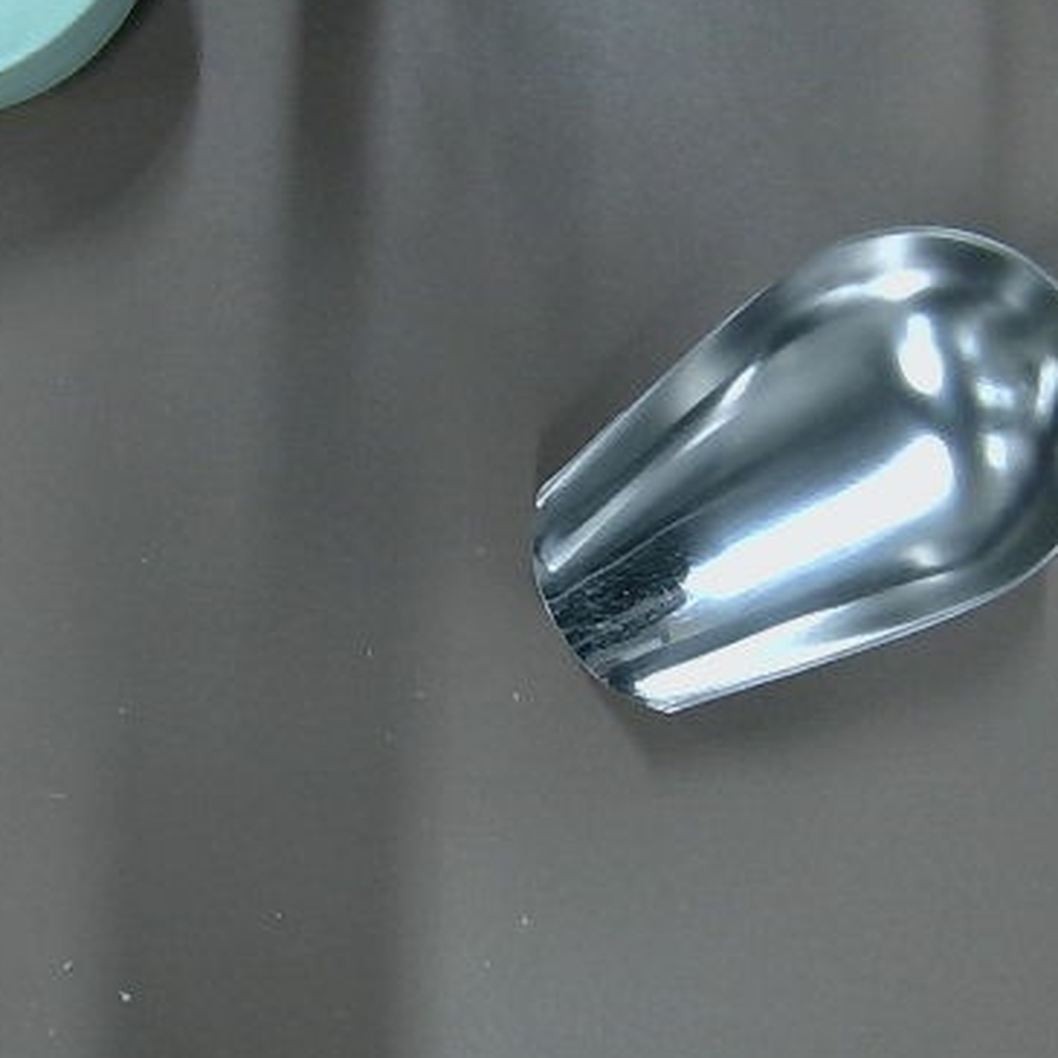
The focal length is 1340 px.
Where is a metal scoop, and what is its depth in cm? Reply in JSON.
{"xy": [839, 482], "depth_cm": 34.7}
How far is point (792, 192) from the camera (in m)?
0.378
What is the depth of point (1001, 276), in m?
0.336
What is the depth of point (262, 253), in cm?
39.6
